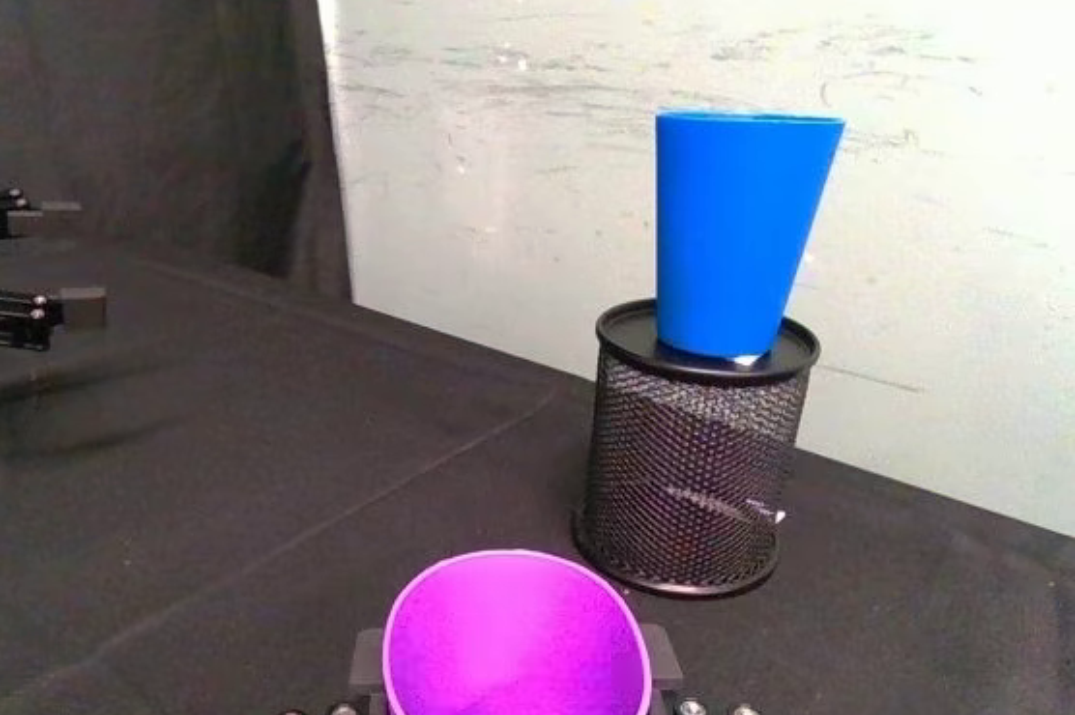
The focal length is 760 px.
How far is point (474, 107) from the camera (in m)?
0.849
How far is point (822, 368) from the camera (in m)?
0.670
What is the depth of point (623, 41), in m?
0.702
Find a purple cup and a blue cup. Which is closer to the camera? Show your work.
Purple cup: pixel (515, 652), depth: about 17.1 cm
Blue cup: pixel (741, 178), depth: about 24.7 cm
Depths: 17.1 < 24.7
Closer: purple cup
